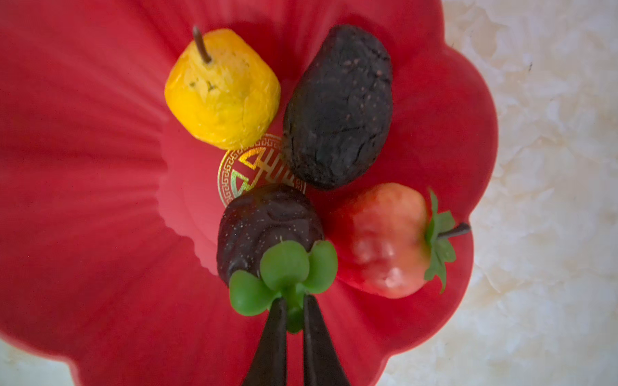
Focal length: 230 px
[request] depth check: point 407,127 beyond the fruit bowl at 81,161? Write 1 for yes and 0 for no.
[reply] 1
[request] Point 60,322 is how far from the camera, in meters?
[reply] Around 0.104 m.
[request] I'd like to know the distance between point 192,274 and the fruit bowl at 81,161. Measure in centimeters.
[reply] Around 8.5 cm.
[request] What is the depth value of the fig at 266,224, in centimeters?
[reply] Around 10.5 cm.
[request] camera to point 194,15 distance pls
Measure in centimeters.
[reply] Around 10.9 cm.
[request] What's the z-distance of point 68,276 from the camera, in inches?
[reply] Around 4.3 in.
